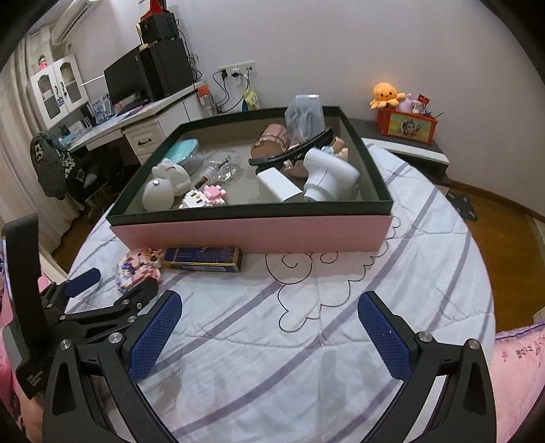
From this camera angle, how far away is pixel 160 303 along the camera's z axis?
0.296 feet

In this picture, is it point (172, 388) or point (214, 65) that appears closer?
point (172, 388)

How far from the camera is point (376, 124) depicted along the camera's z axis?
1.02 m

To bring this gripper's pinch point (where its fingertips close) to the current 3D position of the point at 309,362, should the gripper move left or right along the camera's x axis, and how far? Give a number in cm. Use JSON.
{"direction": "right", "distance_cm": 2.8}

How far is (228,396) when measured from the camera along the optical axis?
0.386 feet

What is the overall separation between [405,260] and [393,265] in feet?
0.05

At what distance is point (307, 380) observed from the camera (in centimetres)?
12.0

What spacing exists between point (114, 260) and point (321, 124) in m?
0.31

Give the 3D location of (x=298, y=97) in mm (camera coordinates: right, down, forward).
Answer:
(37, -168, 220)

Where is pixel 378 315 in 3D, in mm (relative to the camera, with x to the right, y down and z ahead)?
(51, 38, 83)

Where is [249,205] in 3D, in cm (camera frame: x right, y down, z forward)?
(-1.4, -2.1, 15.4)

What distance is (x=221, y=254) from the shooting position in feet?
0.61

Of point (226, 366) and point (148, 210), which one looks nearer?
point (226, 366)

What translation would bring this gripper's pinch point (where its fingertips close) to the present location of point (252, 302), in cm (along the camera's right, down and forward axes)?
(-1.4, 2.0, 3.8)

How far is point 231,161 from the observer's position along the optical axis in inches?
10.96

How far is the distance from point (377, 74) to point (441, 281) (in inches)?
49.76

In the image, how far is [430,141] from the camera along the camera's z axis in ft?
2.75

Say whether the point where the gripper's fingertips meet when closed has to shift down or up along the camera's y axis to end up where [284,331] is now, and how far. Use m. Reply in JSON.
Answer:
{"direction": "down", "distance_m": 0.038}

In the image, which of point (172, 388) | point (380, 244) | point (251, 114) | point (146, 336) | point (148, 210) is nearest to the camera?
point (146, 336)

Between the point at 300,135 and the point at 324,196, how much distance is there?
103 mm

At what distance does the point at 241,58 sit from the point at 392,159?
1233 mm

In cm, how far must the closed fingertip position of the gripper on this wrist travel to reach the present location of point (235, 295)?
5.5

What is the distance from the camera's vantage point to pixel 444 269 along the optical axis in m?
0.15

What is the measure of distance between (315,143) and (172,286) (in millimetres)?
202

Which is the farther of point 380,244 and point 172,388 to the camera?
point 380,244

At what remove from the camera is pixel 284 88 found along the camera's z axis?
1.06 metres

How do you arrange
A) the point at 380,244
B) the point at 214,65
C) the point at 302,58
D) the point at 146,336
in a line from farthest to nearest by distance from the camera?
the point at 214,65 > the point at 302,58 > the point at 380,244 > the point at 146,336
